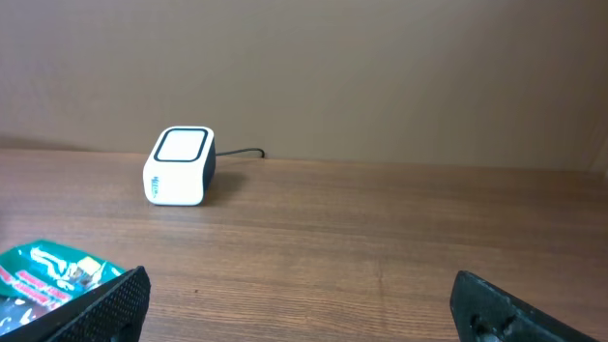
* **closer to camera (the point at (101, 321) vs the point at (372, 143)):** The point at (101, 321)
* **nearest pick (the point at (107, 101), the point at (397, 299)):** The point at (397, 299)
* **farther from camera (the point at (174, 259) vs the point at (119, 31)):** The point at (119, 31)
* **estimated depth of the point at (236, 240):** 402 mm
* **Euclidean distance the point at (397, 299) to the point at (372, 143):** 353 mm
